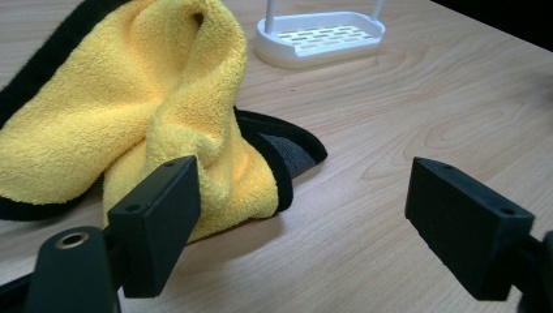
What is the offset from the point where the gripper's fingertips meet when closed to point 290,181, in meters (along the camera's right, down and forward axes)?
(-0.002, 0.006, 0.041)

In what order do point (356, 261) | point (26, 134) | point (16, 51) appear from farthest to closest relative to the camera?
point (16, 51) → point (356, 261) → point (26, 134)

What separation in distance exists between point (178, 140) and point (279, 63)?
8.01 inches

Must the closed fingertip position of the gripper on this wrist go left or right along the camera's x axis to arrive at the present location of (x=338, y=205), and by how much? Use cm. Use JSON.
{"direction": "right", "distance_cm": 2.9}

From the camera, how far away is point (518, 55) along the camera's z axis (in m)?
0.41

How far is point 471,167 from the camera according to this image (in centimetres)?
22.2

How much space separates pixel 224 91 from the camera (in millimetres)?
124

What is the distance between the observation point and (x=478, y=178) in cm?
21.4

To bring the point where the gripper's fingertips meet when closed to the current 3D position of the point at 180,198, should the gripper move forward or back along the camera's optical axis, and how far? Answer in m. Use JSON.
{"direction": "back", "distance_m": 0.033}

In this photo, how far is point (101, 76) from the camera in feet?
0.45

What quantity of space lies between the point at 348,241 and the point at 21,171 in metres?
0.16

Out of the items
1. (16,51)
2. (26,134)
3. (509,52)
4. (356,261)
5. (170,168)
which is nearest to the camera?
(170,168)

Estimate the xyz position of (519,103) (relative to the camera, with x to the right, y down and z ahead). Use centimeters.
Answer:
(26.7, -5.9, 30.9)

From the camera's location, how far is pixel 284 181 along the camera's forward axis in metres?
0.15

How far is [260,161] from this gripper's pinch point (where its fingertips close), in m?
0.04

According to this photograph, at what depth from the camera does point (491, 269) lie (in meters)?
0.07

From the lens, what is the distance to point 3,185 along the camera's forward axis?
4.83 inches

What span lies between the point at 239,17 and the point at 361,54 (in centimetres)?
16.3

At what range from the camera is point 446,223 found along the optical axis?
0.257 ft

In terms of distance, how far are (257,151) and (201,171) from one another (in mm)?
58

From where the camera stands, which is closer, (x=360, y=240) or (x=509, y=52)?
(x=360, y=240)

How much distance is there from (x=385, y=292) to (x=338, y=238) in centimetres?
3.6

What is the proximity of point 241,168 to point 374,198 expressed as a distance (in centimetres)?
9.4

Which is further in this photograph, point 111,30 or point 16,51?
point 16,51

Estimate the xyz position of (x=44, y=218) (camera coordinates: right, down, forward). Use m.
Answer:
(-0.117, 0.031, 0.142)

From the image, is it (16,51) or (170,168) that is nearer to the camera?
(170,168)

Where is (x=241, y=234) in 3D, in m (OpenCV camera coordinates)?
(-0.019, 0.042, 0.156)
